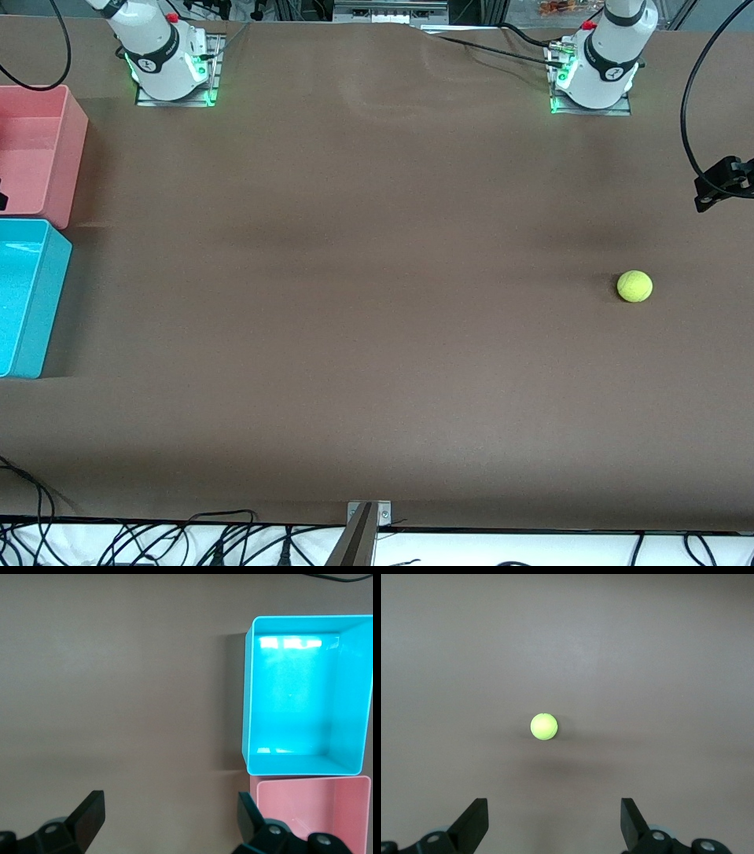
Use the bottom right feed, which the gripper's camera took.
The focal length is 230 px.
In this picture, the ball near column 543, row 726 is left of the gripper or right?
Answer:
Left
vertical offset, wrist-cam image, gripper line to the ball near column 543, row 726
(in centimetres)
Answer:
Up by 0.6 centimeters
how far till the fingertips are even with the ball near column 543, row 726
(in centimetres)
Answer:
37.1 centimeters
